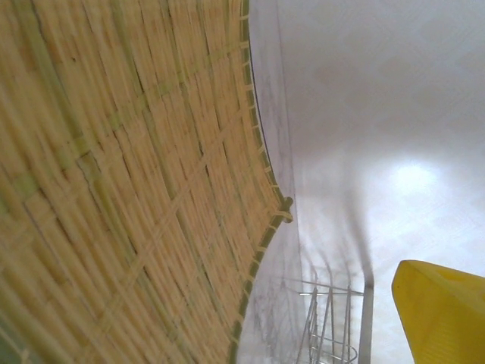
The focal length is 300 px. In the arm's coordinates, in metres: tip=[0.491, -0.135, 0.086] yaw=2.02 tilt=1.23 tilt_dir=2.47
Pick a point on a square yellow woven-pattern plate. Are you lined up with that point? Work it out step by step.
Square yellow woven-pattern plate: pixel (144, 206)
Going straight down, the gripper lands at: (118, 250)
Gap right in the picture ≈ 0.015 m
Gap up in the picture ≈ 0.015 m
Picture right, in the arm's axes = (cos(yaw), sin(yaw)) = (cos(2.02), sin(2.02)) = (-0.434, 0.901)
Picture up, in the arm's axes = (-sin(yaw), cos(yaw)) = (-0.901, -0.434)
Move = gap right × picture right + gap up × picture up = 0.015 × (-0.434, 0.901) + 0.015 × (-0.901, -0.434) = (-0.020, 0.007) m
Goal = tip + move = (0.491, -0.135) + (-0.020, 0.007) = (0.471, -0.128) m
Length of the move = √((-0.020)² + 0.007²) = 0.021 m
Lined up (within 0.02 m)? 0.021 ≥ 0.02, so no
